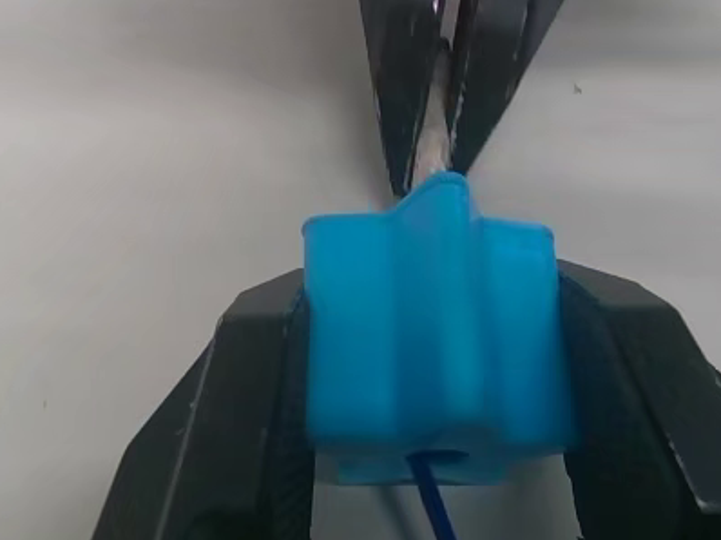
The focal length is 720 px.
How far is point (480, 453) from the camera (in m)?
0.085
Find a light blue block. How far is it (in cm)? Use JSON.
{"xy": [437, 365], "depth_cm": 7.7}
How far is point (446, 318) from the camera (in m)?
0.079
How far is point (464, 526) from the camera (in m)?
0.090
